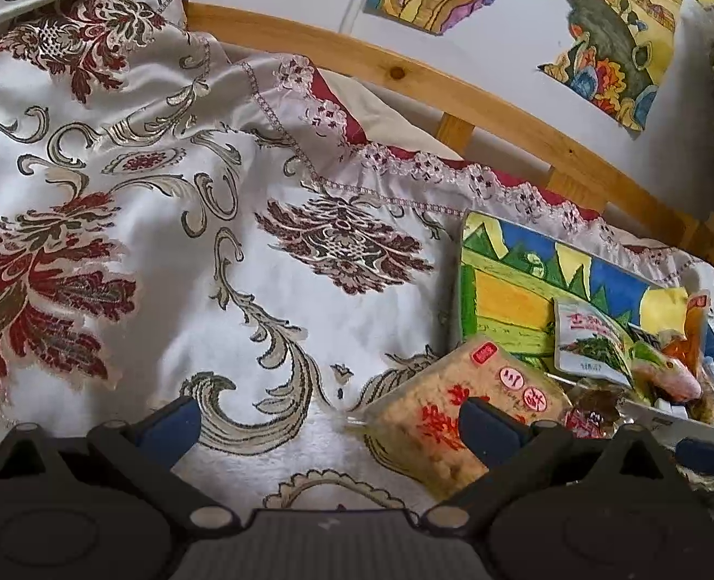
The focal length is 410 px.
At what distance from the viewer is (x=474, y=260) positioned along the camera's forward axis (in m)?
0.41

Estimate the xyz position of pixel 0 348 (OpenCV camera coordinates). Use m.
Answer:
(-0.122, 0.019, 0.097)

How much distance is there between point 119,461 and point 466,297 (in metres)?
0.30

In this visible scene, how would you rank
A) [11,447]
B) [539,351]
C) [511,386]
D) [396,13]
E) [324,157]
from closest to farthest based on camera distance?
[11,447] < [511,386] < [539,351] < [324,157] < [396,13]

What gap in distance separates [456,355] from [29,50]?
39.7 cm

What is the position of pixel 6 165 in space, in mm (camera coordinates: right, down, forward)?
(-225, -84, 178)

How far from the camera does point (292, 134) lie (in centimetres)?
41.5

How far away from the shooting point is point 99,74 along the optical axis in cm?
27.8

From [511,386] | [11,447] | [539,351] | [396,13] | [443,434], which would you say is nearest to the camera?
[11,447]

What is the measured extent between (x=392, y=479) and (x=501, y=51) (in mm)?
626

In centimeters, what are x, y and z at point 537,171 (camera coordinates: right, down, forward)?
(27.9, -18.2, 55.7)

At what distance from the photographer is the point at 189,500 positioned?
60mm

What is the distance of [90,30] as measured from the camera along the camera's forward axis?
0.26 metres

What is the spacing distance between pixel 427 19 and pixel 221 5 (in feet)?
1.01

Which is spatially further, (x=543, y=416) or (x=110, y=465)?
(x=543, y=416)

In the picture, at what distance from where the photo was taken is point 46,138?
0.23 m

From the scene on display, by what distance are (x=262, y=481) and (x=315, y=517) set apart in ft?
0.31

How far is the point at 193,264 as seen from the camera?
0.730ft

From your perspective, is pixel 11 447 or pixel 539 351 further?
pixel 539 351

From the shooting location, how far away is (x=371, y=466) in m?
0.17

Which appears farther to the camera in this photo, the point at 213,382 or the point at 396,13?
the point at 396,13

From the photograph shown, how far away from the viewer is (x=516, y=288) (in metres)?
0.39

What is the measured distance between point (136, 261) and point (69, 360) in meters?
0.07
